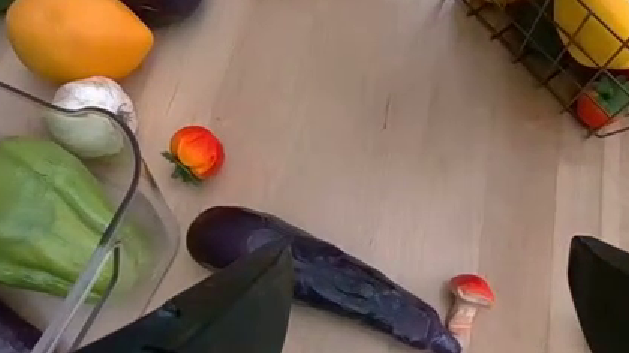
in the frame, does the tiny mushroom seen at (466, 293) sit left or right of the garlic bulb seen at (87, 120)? right
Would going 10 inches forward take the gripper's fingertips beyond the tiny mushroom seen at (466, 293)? yes
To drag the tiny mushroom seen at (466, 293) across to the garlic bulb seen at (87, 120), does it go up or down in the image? up
